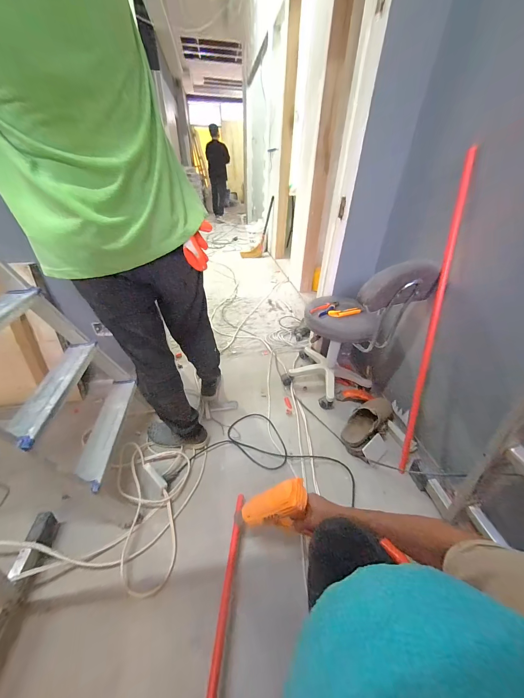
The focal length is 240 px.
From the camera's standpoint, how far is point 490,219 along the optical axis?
0.613 metres

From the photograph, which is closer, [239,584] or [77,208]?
[77,208]

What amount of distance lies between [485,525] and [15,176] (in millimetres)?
1270

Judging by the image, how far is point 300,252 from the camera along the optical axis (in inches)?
103.34

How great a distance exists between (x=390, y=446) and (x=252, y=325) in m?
1.241

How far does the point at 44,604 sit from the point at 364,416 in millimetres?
1090

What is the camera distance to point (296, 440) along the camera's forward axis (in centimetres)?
101.4

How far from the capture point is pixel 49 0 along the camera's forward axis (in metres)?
0.335

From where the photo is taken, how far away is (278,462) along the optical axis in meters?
0.939

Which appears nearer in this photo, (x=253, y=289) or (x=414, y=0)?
(x=414, y=0)

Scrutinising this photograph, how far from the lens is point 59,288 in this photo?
102.4cm

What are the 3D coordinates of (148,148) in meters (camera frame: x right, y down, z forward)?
(-0.224, -0.394, 0.481)

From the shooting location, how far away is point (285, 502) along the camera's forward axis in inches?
22.17

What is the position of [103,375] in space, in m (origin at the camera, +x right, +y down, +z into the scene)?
(-0.821, 0.139, 1.265)

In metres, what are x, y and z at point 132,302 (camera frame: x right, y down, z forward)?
(-0.359, -0.129, 0.680)

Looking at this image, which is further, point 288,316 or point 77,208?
point 288,316

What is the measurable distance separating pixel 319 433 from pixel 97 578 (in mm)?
822

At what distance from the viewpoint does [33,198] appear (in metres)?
0.445

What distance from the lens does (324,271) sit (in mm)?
1241

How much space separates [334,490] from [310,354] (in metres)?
0.741

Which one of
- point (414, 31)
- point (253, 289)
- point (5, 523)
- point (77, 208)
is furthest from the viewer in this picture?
point (253, 289)

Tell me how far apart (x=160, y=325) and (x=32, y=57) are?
530 mm

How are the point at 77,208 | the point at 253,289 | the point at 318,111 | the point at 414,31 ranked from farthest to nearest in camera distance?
the point at 253,289 → the point at 318,111 → the point at 414,31 → the point at 77,208
